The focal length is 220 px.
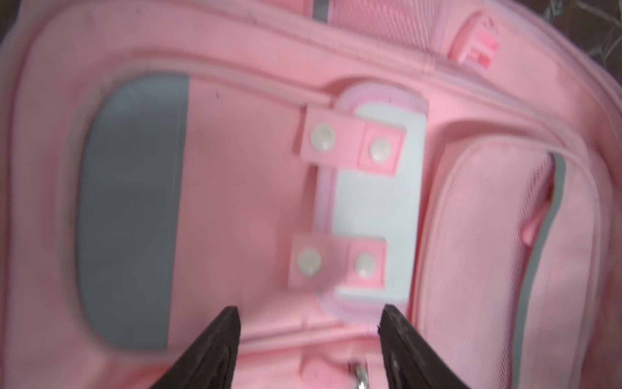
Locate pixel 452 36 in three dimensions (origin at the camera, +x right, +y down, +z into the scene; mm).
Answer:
(82, -85, 125)

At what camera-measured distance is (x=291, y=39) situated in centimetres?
9.9

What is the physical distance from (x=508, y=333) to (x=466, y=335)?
0.04 m

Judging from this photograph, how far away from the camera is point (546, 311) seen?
156mm

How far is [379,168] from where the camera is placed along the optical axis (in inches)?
4.40

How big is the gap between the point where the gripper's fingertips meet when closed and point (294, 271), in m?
0.02

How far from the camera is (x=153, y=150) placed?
88mm

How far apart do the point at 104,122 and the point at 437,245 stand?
0.17 metres

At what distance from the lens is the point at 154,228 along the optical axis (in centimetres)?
9.1

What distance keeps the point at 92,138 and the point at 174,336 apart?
0.272ft

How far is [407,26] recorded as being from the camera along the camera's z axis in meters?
0.12

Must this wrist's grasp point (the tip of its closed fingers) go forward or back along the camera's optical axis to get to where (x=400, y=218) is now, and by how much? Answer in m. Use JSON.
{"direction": "forward", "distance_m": 0.022}

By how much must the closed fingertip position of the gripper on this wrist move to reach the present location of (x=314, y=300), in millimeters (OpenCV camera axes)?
(2, 0, 14)

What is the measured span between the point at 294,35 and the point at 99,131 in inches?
3.44

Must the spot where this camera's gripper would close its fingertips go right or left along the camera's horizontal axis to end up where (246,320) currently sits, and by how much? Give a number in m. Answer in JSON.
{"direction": "left", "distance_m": 0.030}

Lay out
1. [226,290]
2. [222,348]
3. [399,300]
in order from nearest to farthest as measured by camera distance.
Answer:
[222,348] → [226,290] → [399,300]

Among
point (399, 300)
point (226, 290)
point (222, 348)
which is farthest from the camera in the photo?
point (399, 300)

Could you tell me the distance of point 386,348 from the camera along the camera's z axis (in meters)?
0.09

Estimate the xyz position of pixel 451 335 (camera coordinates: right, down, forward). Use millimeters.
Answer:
(87, 82, 133)

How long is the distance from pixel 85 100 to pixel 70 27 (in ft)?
0.08

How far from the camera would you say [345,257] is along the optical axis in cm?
11.2

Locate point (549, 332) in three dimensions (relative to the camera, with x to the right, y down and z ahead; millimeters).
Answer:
(174, 94, 158)

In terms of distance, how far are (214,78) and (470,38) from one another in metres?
0.14

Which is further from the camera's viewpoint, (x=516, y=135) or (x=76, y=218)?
(x=516, y=135)

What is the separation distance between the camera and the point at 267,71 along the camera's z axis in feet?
0.32

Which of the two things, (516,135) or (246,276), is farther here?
(516,135)
